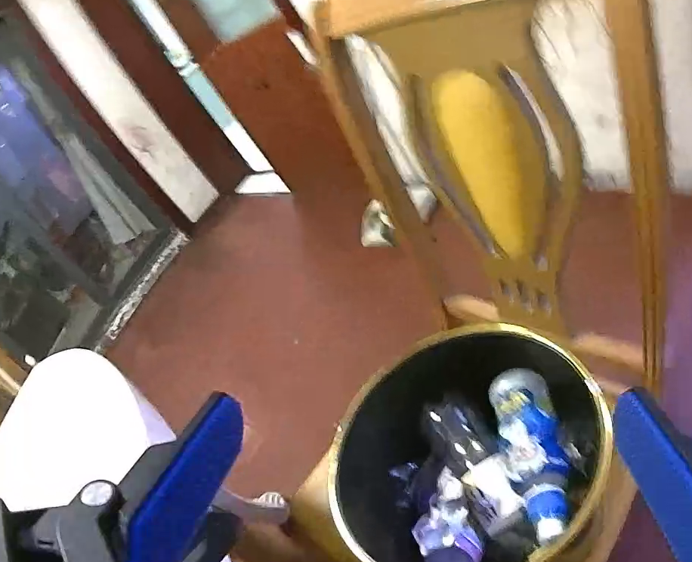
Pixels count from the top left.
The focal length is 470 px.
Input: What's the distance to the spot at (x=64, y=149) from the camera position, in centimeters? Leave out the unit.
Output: 250.8
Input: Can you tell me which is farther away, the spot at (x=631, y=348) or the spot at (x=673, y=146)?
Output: spot at (x=673, y=146)
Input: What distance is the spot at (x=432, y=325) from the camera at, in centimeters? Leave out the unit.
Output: 137.0
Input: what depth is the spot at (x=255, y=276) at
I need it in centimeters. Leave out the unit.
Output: 215.9
